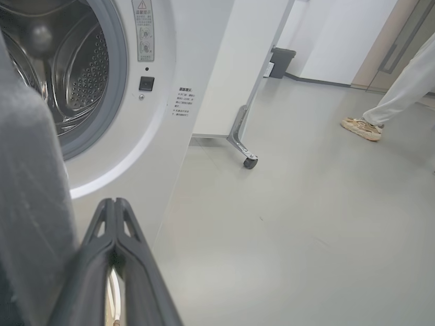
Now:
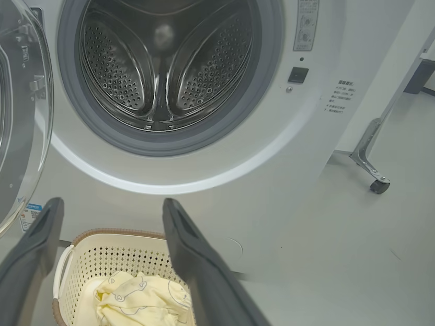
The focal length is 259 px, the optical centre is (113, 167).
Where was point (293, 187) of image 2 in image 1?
[161, 183]
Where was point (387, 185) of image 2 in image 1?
[255, 161]
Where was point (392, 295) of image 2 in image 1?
[259, 256]
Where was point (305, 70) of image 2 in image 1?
[152, 79]
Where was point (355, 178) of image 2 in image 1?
[232, 158]
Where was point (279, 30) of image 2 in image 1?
[122, 41]
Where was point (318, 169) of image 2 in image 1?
[178, 165]
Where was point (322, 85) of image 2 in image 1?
[167, 92]
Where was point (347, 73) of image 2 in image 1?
[185, 81]
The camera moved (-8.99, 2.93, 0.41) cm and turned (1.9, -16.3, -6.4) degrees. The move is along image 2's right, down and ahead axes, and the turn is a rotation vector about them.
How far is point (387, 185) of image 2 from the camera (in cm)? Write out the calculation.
In image 1: (255, 161)
Lens distortion: too large to triangulate
Estimated depth ≈ 90.2 cm
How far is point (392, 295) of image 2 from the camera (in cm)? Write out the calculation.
In image 1: (259, 256)
Lens distortion: too large to triangulate
Estimated depth ≈ 58.3 cm
